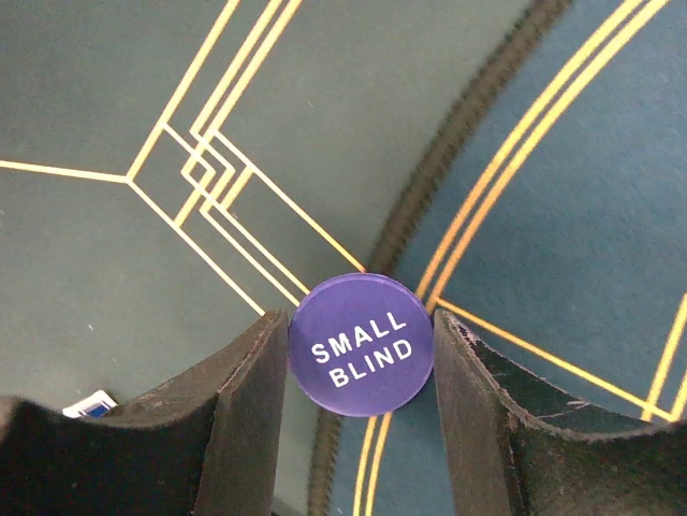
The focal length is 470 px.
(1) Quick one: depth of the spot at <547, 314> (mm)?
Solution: About 137mm.
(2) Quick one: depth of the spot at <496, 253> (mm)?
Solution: About 139mm.
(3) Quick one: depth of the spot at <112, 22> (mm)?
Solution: About 177mm.
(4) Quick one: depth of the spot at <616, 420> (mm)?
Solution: About 63mm.
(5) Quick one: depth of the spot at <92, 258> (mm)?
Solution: About 200mm.
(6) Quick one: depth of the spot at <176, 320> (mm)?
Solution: About 190mm.
